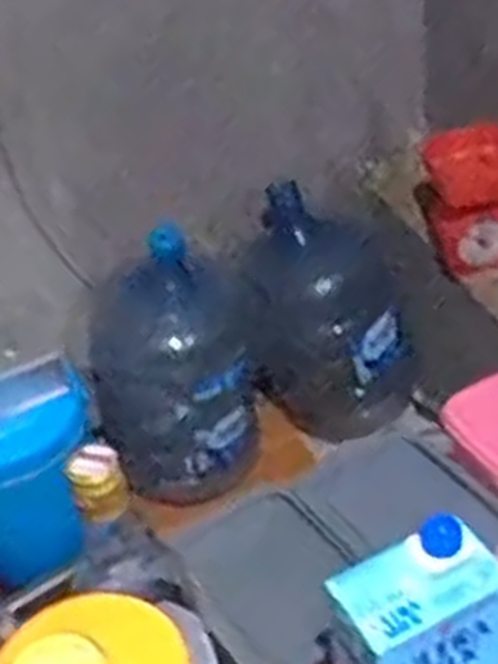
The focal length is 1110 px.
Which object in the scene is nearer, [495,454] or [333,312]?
[495,454]

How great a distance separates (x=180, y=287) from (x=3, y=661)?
1.33m

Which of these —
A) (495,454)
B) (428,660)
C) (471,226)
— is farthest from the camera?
(471,226)

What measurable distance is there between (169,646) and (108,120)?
1.36m

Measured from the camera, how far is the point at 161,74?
1.80 m

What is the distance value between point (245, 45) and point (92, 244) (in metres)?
0.42

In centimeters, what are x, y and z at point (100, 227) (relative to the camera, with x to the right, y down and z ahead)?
(-24.4, -17.2, 186.1)

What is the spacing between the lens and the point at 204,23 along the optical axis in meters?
1.80

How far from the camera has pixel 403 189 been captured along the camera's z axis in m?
1.96

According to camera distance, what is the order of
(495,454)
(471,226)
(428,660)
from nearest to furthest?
(428,660) < (495,454) < (471,226)

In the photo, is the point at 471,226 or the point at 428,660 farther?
the point at 471,226

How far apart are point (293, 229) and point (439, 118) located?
1.352ft

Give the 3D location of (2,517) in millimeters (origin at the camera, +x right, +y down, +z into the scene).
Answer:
(-364, 275, 1691)

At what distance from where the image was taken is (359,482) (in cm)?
86.3

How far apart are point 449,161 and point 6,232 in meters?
0.73

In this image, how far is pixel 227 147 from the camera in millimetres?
1901

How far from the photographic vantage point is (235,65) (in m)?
1.83

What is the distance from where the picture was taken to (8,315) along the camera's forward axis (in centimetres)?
183.1

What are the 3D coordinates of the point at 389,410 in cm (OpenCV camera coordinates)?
(25.8, 14.3, 202.1)

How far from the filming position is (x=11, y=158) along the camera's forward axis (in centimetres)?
173.9

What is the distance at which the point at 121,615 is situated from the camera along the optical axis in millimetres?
545

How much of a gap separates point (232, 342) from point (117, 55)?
19.85 inches
